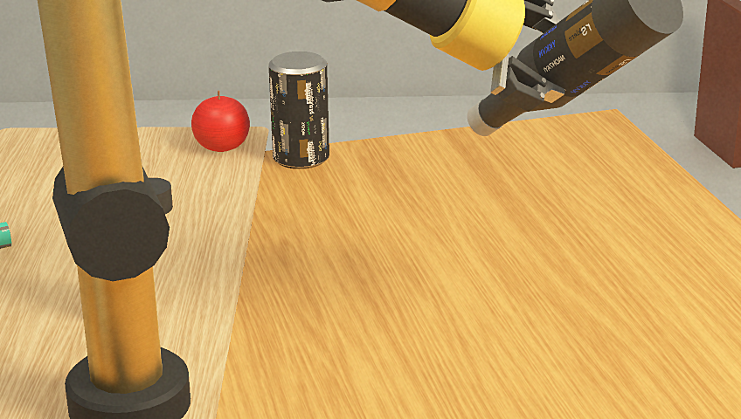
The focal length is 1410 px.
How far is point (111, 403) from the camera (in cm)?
114.1
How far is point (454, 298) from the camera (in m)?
1.36
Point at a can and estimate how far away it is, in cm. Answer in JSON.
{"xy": [299, 109], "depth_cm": 158.6}
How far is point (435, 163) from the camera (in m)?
1.63
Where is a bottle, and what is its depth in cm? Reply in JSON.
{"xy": [585, 51], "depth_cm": 113.1}
